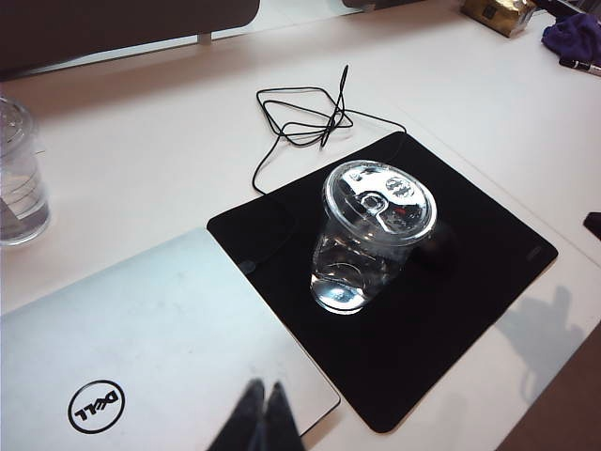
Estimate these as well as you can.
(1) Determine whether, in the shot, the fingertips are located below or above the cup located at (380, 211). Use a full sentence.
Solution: In the shot, the fingertips are below the cup located at (380, 211).
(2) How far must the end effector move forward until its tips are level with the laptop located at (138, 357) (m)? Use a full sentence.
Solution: Along the tool axis, the laptop located at (138, 357) sits beyond the tool tip by 0.200 metres.
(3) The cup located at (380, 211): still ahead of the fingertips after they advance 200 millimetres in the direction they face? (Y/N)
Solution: Y
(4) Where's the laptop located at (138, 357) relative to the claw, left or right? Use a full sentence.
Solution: The side of the gripper that the laptop located at (138, 357) is on is the left.
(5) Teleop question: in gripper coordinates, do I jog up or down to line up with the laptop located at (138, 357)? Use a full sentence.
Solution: To aim directly at the laptop located at (138, 357), the end effector must shift, in its own frame, down.
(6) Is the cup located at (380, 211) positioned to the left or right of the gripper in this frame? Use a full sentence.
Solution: From the hand's current position, the cup located at (380, 211) is to the right.
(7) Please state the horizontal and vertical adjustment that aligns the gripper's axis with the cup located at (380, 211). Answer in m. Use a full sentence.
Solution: To line the gripper up with the cup located at (380, 211) in its own frame, it should move 0.065 metres right and 0.077 metres down.
